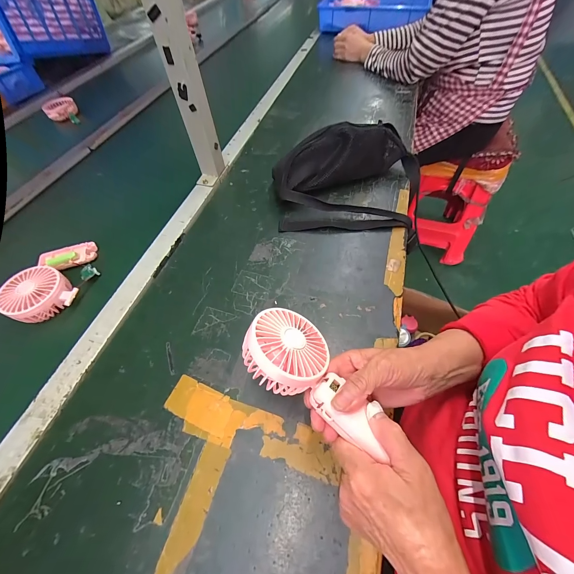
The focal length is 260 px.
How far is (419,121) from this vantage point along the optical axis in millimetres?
899

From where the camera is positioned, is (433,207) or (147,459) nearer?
(147,459)

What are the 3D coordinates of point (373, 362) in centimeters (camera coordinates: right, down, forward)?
(8.3, 7.2, 25.4)

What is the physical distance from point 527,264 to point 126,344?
154.2cm

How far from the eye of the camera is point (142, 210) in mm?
675

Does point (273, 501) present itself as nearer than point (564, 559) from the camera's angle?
No

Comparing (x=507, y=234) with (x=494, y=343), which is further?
(x=507, y=234)

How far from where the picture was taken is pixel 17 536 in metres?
0.270

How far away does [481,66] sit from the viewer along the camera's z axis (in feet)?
2.401

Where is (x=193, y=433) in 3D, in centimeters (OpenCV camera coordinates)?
(-11.1, 17.4, 31.5)

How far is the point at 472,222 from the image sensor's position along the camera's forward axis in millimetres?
1087

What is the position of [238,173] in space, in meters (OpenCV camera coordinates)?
(-0.108, -0.250, 0.585)

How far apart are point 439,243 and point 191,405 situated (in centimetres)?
122.4

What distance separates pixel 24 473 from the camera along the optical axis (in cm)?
29.9

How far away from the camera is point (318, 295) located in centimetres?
41.0

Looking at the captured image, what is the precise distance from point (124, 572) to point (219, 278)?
34.2cm

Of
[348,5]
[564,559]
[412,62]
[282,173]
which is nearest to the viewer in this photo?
[564,559]

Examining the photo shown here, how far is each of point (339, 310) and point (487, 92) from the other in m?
0.861

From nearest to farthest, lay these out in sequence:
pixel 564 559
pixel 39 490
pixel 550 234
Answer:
pixel 564 559, pixel 39 490, pixel 550 234

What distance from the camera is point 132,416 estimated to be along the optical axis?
32.9 cm

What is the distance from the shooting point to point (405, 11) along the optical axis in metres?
0.978

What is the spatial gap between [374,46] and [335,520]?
124.7 centimetres

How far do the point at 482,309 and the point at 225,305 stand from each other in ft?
1.158
